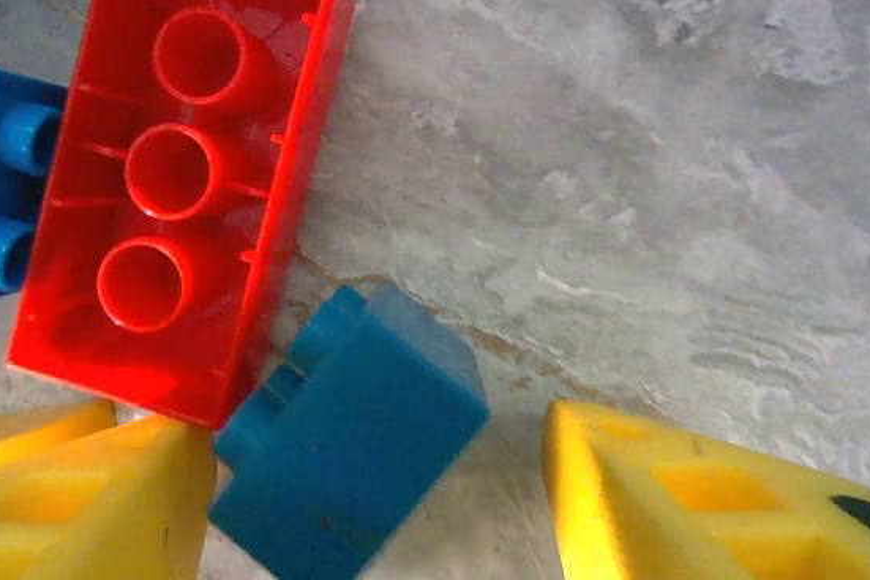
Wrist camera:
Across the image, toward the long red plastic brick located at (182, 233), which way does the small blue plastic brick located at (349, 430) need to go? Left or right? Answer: Left.
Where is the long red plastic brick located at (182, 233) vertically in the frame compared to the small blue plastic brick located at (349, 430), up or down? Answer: Up.
